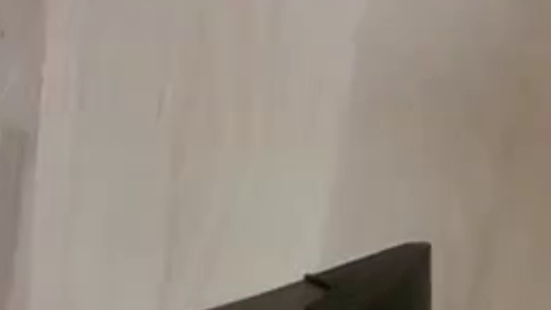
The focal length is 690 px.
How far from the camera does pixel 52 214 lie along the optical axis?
24.5 cm

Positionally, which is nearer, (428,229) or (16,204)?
(428,229)

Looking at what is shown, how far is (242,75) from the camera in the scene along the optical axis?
0.21 meters

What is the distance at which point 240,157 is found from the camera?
0.22m

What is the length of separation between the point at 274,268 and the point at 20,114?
0.09 m

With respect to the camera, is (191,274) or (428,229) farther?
(191,274)

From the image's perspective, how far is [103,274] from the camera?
0.24 metres

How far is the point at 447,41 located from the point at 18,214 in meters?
0.15

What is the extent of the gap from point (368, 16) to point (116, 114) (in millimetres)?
84

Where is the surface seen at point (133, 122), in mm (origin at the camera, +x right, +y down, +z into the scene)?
(-41, -10, 226)

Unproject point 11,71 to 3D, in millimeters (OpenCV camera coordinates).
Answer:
(-79, -26, 238)

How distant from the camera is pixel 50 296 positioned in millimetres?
252

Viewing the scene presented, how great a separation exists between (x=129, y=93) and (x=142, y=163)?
0.02 metres

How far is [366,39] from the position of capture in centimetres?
19.7

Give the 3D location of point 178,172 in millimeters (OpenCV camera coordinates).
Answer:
(-28, 5, 227)

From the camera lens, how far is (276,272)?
22.2 cm

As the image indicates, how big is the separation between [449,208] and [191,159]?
3.19 inches

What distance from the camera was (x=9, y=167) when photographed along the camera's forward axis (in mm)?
245

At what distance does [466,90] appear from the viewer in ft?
0.62

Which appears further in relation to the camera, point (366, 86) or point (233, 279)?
point (233, 279)

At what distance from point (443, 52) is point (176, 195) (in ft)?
0.31
